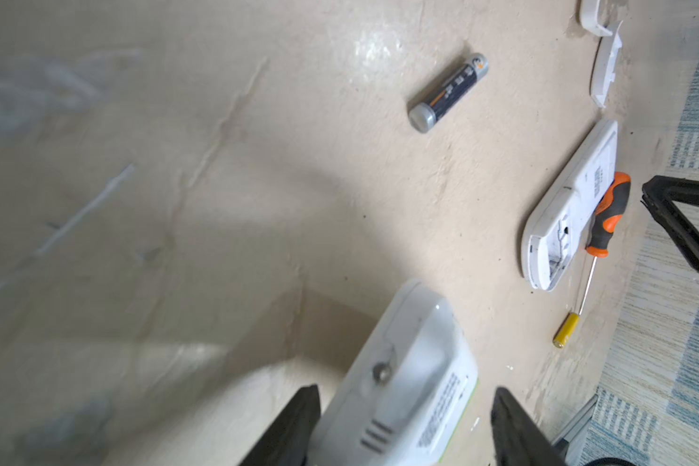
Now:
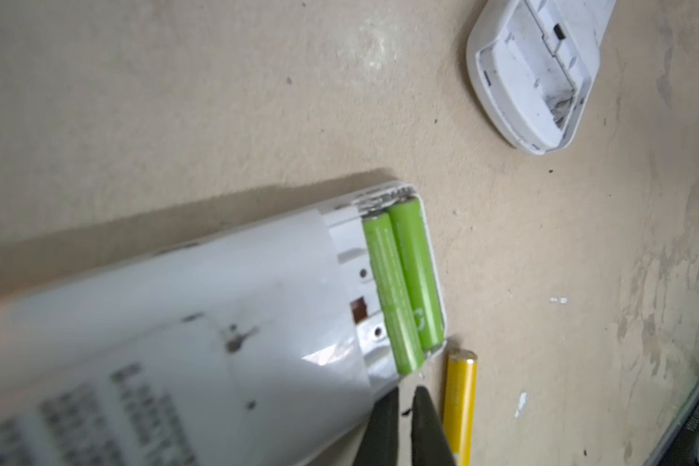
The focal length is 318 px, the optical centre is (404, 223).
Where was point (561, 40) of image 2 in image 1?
[565, 234]
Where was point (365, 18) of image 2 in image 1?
[494, 206]
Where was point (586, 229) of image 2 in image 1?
[534, 328]
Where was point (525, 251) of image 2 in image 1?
[506, 335]
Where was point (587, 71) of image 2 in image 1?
[570, 251]
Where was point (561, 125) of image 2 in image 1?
[550, 277]
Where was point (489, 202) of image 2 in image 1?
[502, 305]
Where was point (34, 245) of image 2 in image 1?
[371, 298]
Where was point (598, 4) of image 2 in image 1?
[585, 215]
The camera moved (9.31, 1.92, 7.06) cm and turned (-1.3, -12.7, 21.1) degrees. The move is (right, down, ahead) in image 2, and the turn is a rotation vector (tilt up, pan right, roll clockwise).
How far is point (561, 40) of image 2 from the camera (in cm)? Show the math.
Same point in image 1: (565, 234)
Lens distortion: small, but non-square pixels can throw off triangulation
Depth: about 12.4 cm
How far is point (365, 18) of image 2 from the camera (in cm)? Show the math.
Same point in image 1: (494, 206)
Lens distortion: small, but non-square pixels can throw off triangulation
Depth: about 9.5 cm
